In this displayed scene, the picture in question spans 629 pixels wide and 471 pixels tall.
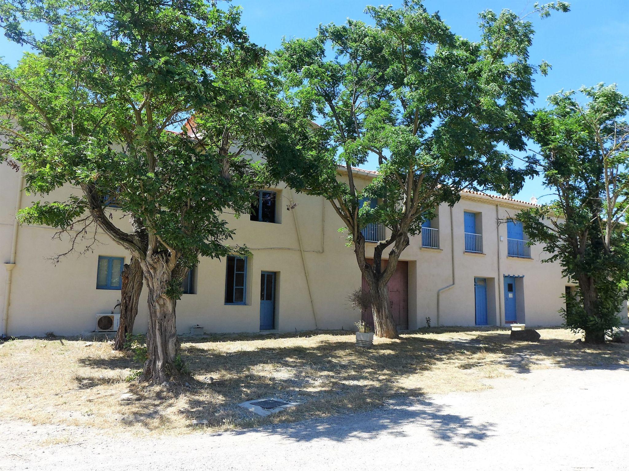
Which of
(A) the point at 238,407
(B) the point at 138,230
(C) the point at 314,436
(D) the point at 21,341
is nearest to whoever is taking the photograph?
(C) the point at 314,436

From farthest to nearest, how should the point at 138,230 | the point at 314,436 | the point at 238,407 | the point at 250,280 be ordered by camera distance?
the point at 250,280 → the point at 138,230 → the point at 238,407 → the point at 314,436

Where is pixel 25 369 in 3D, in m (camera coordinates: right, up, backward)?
(-4.82, -2.24, -7.88)

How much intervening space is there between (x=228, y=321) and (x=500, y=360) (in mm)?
7262

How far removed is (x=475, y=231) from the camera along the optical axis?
1962cm

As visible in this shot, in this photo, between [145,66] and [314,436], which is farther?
[145,66]

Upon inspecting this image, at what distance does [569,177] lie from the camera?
41.3 ft

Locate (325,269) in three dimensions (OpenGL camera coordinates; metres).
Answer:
(0.34, -1.12, -15.38)

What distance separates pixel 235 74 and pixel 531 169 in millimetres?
8335

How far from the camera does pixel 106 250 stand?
1204 centimetres

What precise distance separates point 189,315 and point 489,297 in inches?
499

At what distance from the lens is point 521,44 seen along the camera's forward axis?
1097 cm

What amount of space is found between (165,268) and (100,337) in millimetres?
5374

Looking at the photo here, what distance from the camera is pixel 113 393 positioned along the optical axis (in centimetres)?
671

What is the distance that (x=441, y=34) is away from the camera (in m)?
10.6

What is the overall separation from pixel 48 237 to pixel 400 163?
8.49 m

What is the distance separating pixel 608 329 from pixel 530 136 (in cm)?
546

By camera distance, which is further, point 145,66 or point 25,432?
point 145,66

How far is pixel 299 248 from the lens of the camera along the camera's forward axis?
14.9 meters

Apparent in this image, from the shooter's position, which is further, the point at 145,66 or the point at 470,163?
the point at 470,163

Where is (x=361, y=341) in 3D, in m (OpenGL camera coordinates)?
(1.17, -2.64, -11.71)

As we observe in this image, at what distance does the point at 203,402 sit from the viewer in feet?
20.9

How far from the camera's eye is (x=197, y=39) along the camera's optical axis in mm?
7473
